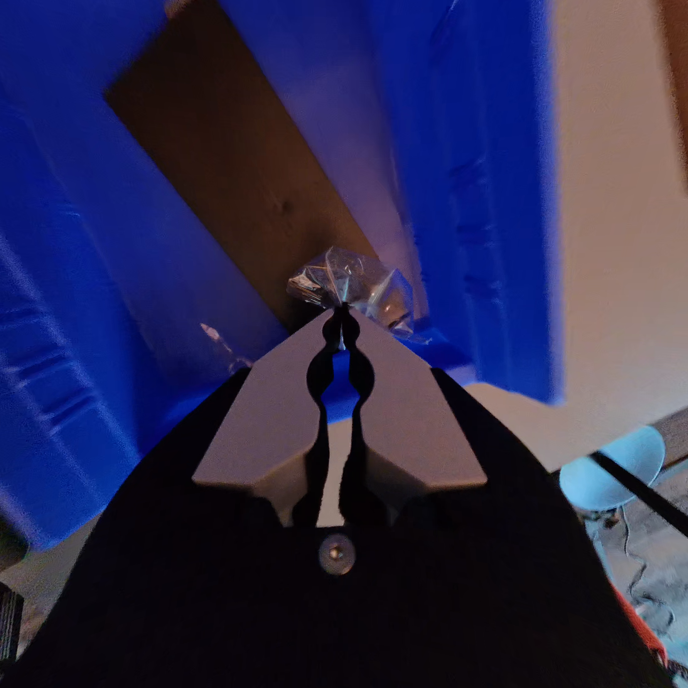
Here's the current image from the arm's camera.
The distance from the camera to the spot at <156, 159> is 17 cm.
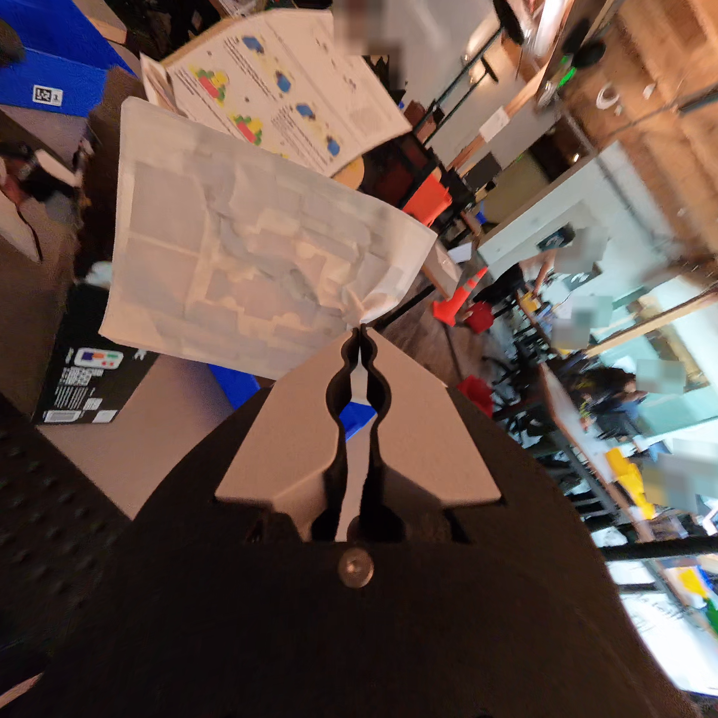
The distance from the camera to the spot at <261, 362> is 16 cm.
